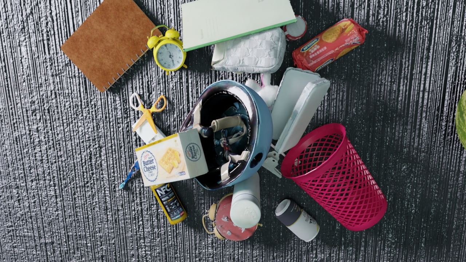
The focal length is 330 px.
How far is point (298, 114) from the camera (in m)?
0.77
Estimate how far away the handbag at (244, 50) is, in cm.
78.3
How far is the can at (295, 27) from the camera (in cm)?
78.4
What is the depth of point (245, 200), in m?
0.78
